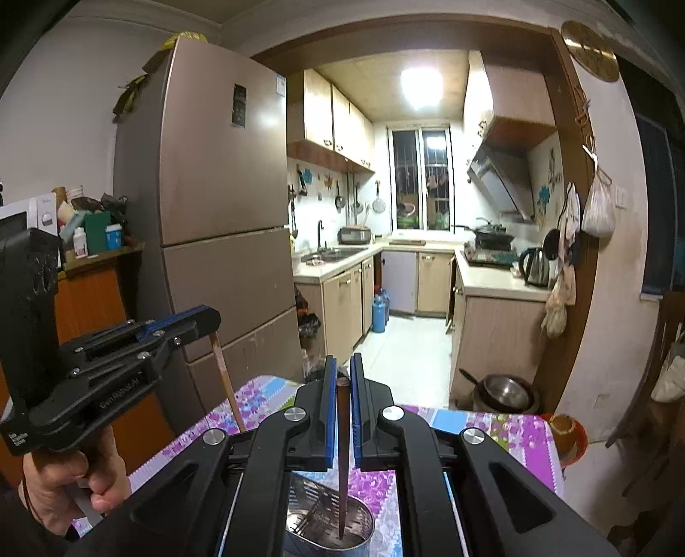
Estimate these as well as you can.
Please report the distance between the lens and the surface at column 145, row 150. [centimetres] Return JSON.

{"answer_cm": 56.9}

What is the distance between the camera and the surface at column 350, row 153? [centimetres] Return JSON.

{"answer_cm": 220.8}

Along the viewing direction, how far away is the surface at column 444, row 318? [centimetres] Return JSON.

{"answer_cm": 273.9}

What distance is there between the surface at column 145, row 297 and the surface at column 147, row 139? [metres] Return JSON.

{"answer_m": 0.522}

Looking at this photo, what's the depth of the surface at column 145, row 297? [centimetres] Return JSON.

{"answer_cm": 72.2}

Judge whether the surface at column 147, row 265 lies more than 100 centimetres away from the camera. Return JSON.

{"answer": false}

